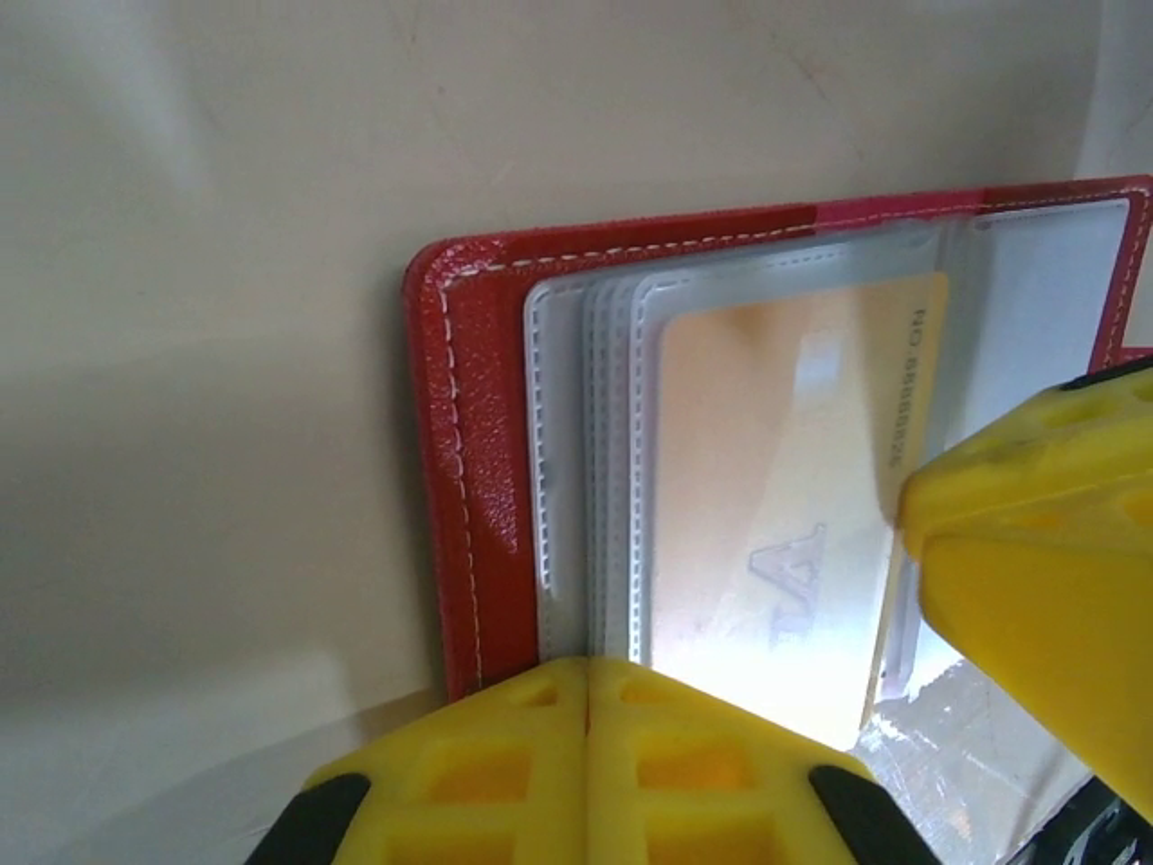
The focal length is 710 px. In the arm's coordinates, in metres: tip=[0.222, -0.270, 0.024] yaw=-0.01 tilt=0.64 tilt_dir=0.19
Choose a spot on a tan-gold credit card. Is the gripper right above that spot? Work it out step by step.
Tan-gold credit card: pixel (793, 469)
Spot straight below the gripper: (553, 663)
Error right in the image ~ 0.034 m
Error up in the image ~ 0.024 m
Image right, in the arm's axes = (cos(yaw), sin(yaw)) = (cos(-0.01), sin(-0.01)) = (1.000, -0.010)
Image up, in the arm's axes = (-sin(yaw), cos(yaw)) = (0.010, 1.000)
Move = error right * image right + error up * image up = 0.034 * (1.000, -0.010) + 0.024 * (0.010, 1.000) = (0.034, 0.024) m
Goal = tip + move = (0.222, -0.270) + (0.034, 0.024) = (0.256, -0.246) m
Length of the move = sqrt(0.034**2 + 0.024**2) = 0.042 m
Lined up (within 0.02 m)? 0.042 >= 0.02, so no
